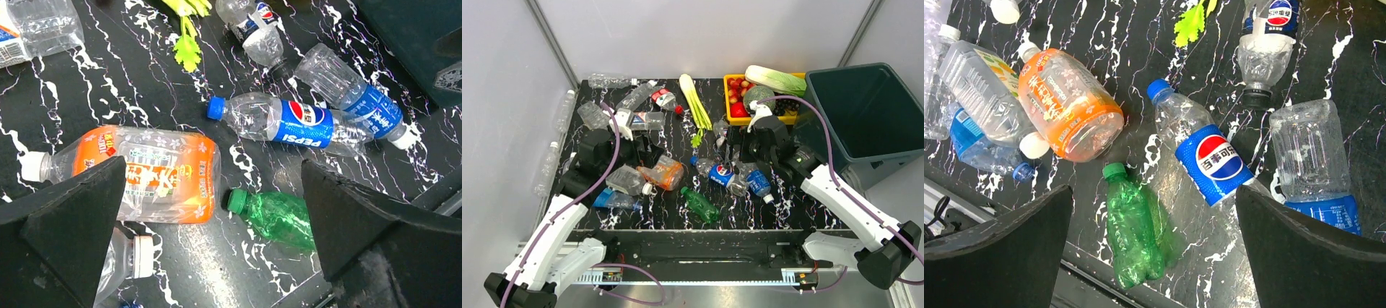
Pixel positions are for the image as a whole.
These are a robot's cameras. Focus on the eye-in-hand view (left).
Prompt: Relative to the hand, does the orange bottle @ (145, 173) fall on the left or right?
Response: left

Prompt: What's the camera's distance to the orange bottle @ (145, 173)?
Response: 30.5 centimetres

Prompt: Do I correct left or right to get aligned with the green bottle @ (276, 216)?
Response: right

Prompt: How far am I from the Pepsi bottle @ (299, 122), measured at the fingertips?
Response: 27.8 centimetres

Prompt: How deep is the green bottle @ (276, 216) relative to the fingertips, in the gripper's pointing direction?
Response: 6.9 centimetres

